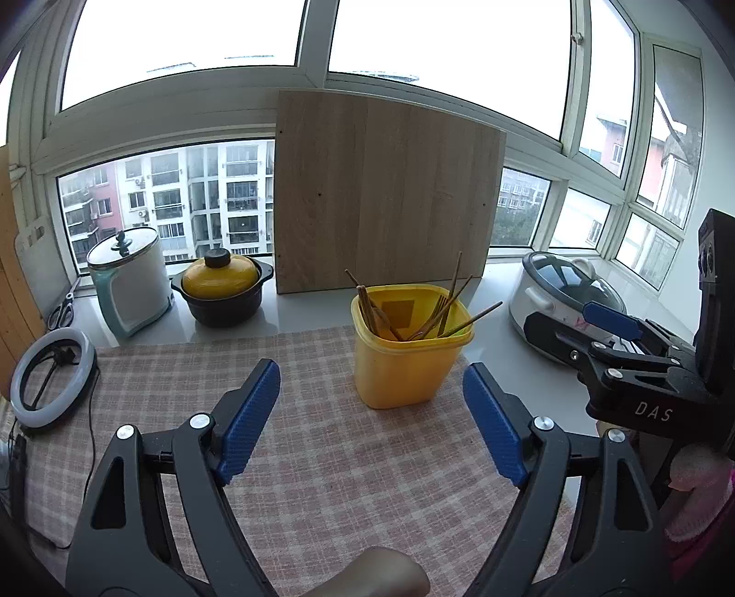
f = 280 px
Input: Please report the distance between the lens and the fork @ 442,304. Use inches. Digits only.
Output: 15.3
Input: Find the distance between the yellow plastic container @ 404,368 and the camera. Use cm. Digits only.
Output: 31.5
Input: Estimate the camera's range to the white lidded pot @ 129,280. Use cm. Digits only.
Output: 36.0
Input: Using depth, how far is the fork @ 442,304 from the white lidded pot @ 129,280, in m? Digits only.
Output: 0.521
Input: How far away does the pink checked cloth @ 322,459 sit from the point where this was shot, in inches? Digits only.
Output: 11.7
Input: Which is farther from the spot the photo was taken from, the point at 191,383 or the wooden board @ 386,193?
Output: wooden board @ 386,193
